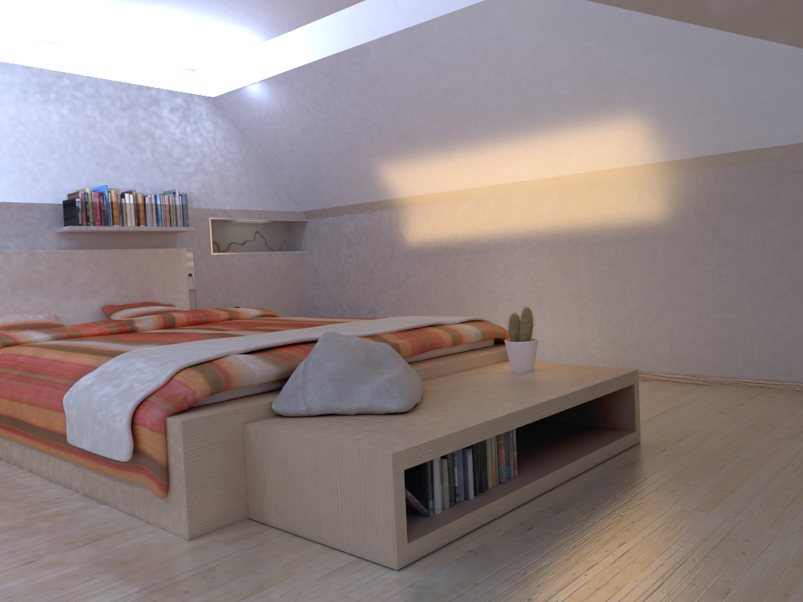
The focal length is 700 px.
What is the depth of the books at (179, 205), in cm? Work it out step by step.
Opposite edges: (170, 190), (188, 226)
Real span ≈ 30.7 cm
Span in pixels = sqrt((188 - 170)^2 + (226 - 190)^2) = 40 px
Depth = focal length * real span / span in pixels = 700 * 30.7 / 40 = 537.2 cm
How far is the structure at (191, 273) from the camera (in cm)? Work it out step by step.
Opposite edges: (189, 251), (191, 289)
Real span ≈ 29.5 cm
Span in pixels = sqrt((191 - 189)^2 + (289 - 251)^2) = 38 px
Depth = focal length * real span / span in pixels = 700 * 29.5 / 38 = 543.4 cm
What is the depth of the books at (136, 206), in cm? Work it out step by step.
Opposite edges: (134, 190), (134, 226)
Real span ≈ 25.9 cm
Span in pixels = 226 - 190 = 36 px
Depth = focal length * real span / span in pixels = 700 * 25.9 / 36 = 503.6 cm
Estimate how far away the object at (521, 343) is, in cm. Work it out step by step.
Opposite edges: (515, 313), (526, 372)
Real span ≈ 25.9 cm
Span in pixels = sqrt((526 - 515)^2 + (372 - 313)^2) = 60 px
Depth = focal length * real span / span in pixels = 700 * 25.9 / 60 = 302.2 cm
